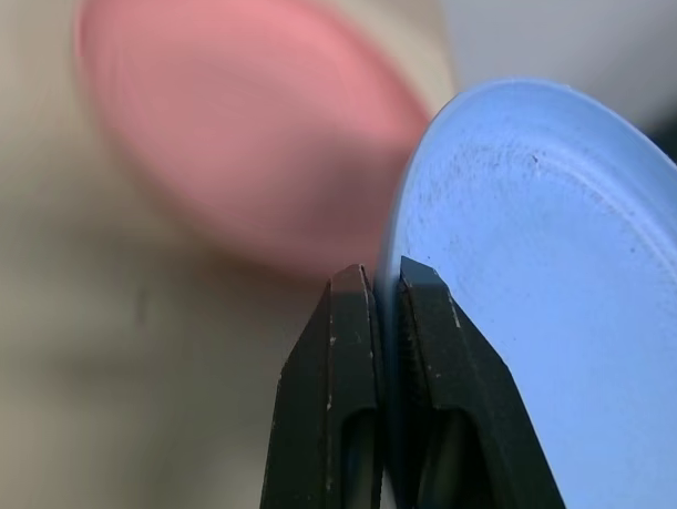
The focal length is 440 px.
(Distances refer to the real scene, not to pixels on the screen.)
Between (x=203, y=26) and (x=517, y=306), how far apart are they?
0.216m

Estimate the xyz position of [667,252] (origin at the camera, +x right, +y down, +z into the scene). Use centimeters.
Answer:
(15.0, -0.1, 20.1)

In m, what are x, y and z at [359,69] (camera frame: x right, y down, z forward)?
(0.014, -0.125, 0.294)

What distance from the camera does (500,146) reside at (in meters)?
0.160

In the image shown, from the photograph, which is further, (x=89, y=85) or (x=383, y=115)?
(x=383, y=115)

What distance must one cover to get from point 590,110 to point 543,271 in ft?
0.255

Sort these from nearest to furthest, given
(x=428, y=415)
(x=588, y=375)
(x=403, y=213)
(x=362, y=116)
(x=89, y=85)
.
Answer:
1. (x=428, y=415)
2. (x=403, y=213)
3. (x=588, y=375)
4. (x=89, y=85)
5. (x=362, y=116)

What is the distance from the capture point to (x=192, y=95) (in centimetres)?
21.1

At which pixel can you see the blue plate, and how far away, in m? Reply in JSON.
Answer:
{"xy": [556, 296], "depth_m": 0.150}

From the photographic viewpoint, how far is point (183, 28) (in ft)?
0.737

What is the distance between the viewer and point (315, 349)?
69mm

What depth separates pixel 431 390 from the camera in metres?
0.062

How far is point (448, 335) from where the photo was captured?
70 millimetres

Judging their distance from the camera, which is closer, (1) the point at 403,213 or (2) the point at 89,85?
(1) the point at 403,213

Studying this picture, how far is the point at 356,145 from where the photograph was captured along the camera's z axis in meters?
0.269

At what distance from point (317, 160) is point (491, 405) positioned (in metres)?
0.199

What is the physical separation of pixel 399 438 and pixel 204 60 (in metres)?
0.222

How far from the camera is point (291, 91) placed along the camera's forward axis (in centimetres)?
26.3
